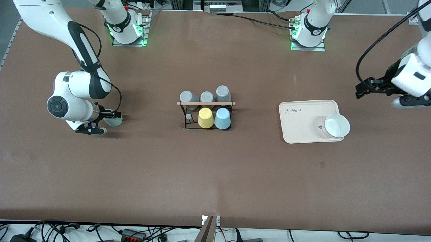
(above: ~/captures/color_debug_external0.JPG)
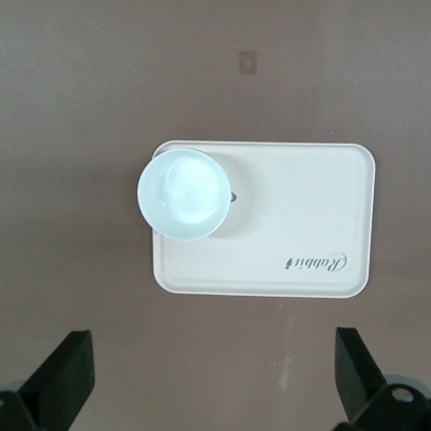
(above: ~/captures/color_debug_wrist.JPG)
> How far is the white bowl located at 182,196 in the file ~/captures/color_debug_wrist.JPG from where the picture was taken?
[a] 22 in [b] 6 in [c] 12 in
[a]
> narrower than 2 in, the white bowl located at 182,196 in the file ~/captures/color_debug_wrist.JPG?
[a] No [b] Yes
[a]
